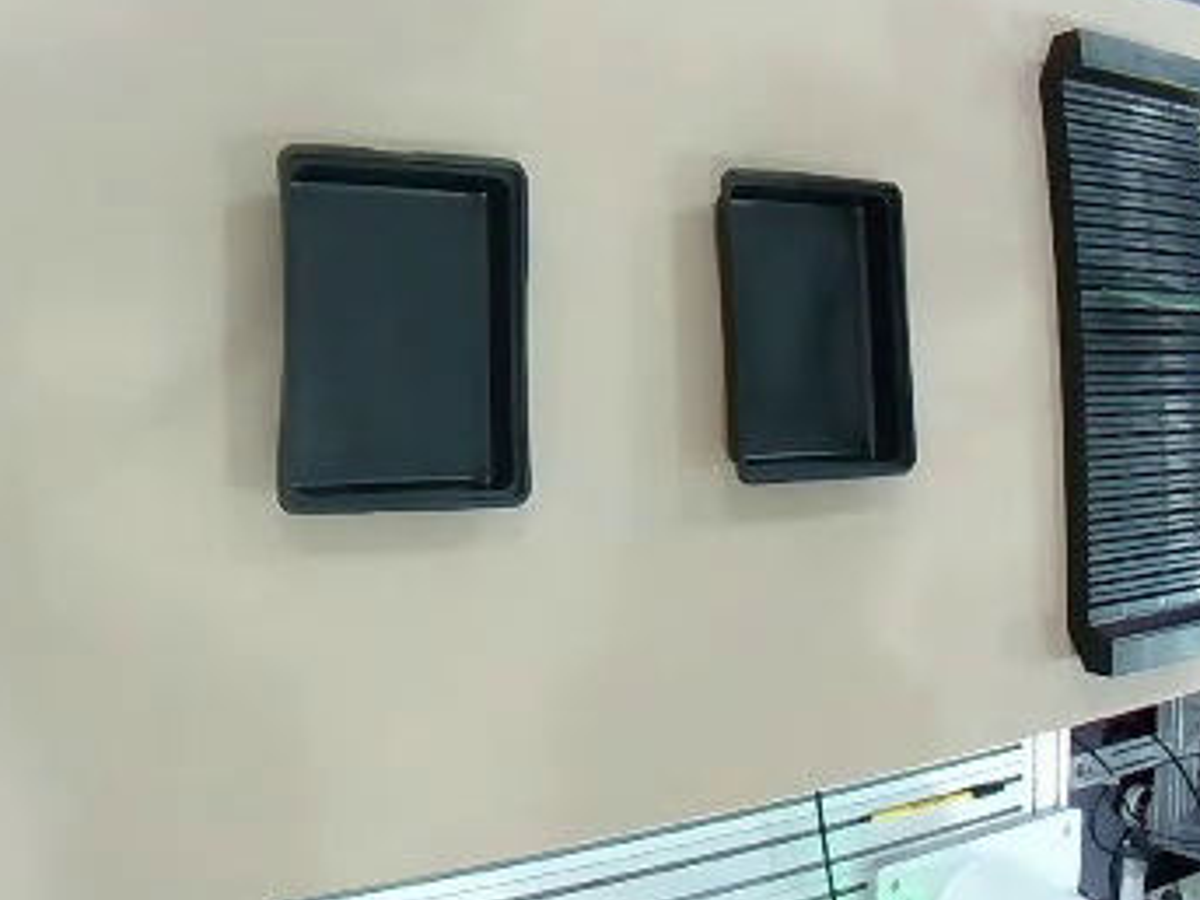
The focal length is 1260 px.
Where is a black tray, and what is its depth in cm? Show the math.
Location: (809, 243)
Endpoints: (807, 176), (824, 476)
Size in pixels = √((824 − 807)² + (476 − 176)²) = 300 px
True size ≈ 18.9 cm
Depth = focal length × true size ÷ size in pixels = 1260 × 18.9 ÷ 300 = 79.4 cm
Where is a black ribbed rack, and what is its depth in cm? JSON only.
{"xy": [1128, 173], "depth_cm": 86.8}
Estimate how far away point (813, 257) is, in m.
0.783
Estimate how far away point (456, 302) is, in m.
0.689
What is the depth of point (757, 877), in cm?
97.0
